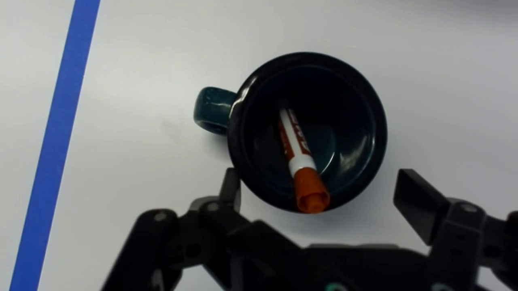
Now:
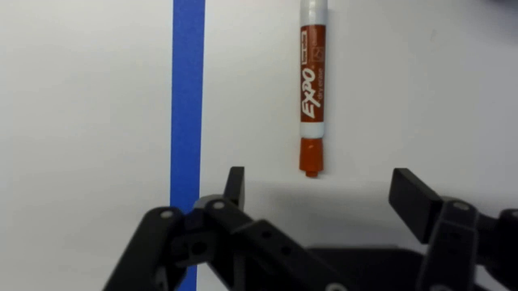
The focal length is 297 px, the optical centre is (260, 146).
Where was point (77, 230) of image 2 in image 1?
out of view
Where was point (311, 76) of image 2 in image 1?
hidden
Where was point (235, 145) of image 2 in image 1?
out of view
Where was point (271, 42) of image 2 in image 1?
[111, 212]
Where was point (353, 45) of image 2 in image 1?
hidden
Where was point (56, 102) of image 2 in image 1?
out of view
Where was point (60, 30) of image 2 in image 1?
out of view
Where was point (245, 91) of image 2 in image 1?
[84, 251]
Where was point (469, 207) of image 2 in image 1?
on the gripper
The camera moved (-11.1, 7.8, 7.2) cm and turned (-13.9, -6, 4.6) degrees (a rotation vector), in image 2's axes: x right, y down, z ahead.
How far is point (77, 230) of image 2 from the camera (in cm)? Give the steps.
Match in image 1: out of view, so can't triangulate
Depth ≈ 25.2 cm
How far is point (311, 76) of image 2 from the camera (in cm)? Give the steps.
Match in image 1: hidden, so can't triangulate
Depth ≈ 20.8 cm
